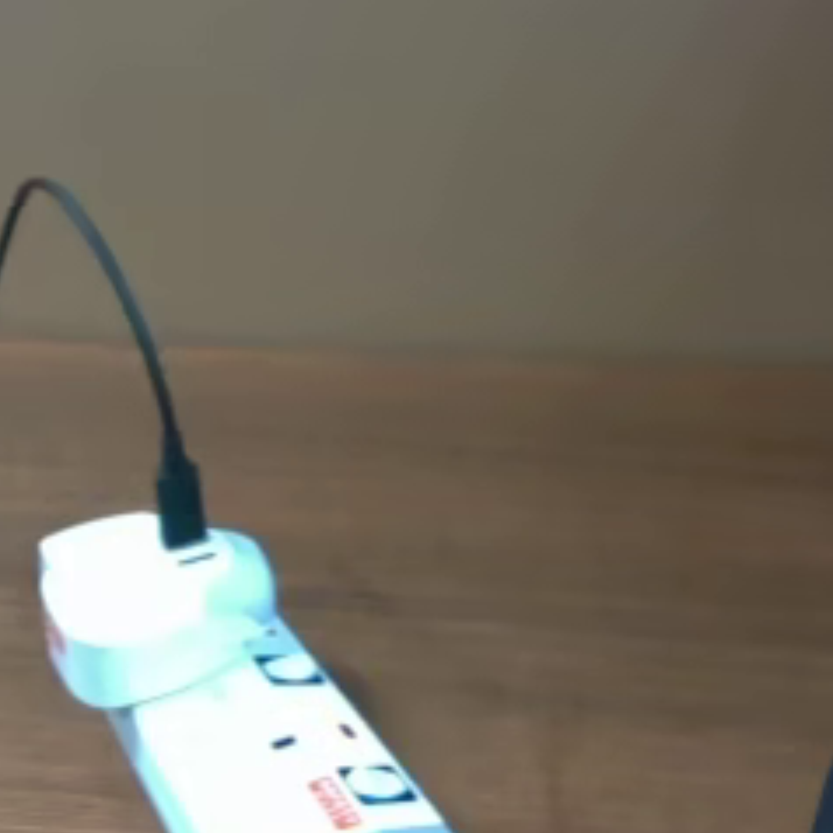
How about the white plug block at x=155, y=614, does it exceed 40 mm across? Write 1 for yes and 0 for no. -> 1
